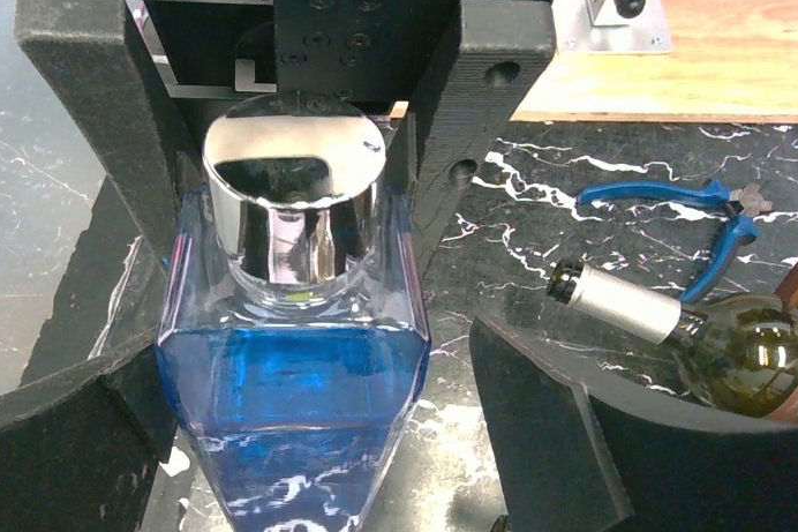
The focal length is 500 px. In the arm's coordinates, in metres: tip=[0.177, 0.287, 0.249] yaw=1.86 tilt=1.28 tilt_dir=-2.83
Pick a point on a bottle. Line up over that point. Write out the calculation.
Bottle: at (292, 352)
Spot straight below the gripper: (332, 324)
Gap right in the image: about -0.006 m
Gap up in the image: about -0.018 m
Image right, in the arm's axes = (cos(yaw), sin(yaw)) = (cos(1.86), sin(1.86)) = (-0.285, 0.958)
Image up, in the arm's axes = (-sin(yaw), cos(yaw)) = (-0.958, -0.285)
Move = gap right * image right + gap up * image up = -0.006 * (-0.285, 0.958) + (-0.018) * (-0.958, -0.285) = (0.019, -0.001) m
New position = tip + move = (0.177, 0.287) + (0.019, -0.001) = (0.196, 0.286) m
Length of the move = sqrt(0.019^2 + (-0.001)^2) = 0.019 m
Lined up before the move (within 0.02 m)? 0.019 < 0.02, so yes
